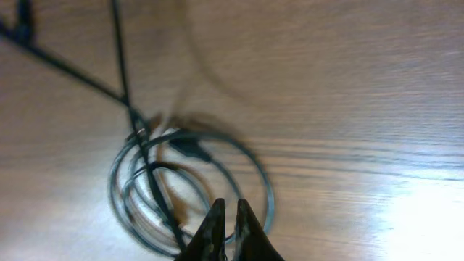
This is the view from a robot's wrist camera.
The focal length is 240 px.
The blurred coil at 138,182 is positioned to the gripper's left.
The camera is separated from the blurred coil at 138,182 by twenty-seven centimetres.
